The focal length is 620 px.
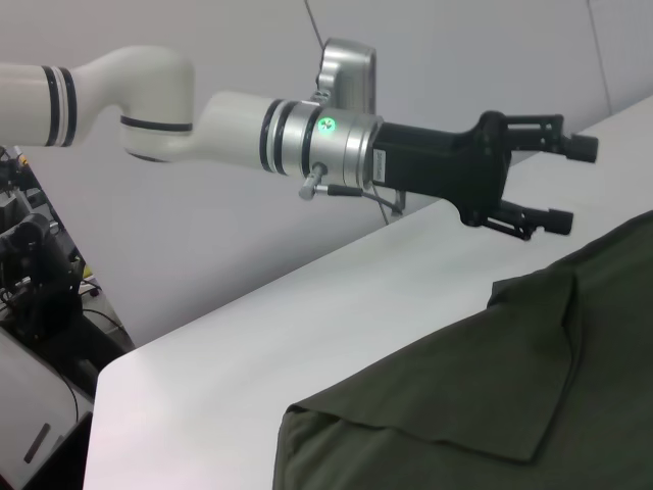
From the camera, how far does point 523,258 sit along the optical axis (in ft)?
2.081

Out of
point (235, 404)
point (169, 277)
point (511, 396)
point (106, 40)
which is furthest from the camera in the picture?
point (169, 277)

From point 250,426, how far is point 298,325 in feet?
0.550

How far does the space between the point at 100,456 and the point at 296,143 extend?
1.220 feet

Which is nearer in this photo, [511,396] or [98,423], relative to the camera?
[511,396]

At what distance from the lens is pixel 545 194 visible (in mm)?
758

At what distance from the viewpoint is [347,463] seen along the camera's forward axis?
447mm

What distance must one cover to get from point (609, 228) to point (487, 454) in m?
0.317

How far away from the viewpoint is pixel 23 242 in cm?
172.4

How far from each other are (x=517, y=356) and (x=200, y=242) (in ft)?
1.639

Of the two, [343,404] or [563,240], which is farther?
[563,240]

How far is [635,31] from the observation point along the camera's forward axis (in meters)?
0.904

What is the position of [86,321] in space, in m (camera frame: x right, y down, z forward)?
(-0.806, 0.244, 2.039)

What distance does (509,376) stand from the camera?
46.4 centimetres

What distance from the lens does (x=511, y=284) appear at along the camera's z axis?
55.2 centimetres

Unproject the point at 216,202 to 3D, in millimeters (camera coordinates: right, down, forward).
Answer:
(-157, -59, 837)

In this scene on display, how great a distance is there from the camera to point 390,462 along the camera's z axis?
43.2cm

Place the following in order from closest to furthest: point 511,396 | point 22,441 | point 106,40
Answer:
1. point 511,396
2. point 106,40
3. point 22,441

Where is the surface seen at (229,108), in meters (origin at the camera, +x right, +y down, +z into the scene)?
(-0.083, -0.111, 0.499)

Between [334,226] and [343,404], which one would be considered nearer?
[343,404]

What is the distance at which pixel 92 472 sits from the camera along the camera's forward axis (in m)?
0.591

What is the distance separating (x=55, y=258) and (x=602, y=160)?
1496 mm

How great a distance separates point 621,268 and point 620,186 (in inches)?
7.51
